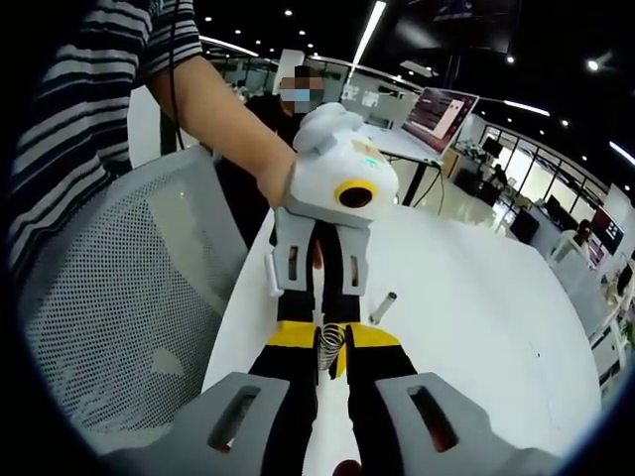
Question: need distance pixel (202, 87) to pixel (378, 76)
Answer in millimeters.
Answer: approx. 5439 mm

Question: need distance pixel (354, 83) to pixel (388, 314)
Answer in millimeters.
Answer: approx. 5422 mm

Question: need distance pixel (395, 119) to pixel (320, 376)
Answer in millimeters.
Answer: approx. 5363 mm

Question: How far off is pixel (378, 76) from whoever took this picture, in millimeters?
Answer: approx. 3920 mm

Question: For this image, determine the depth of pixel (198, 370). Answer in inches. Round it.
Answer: approx. 7 in

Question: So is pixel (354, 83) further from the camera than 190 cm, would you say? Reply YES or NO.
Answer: YES

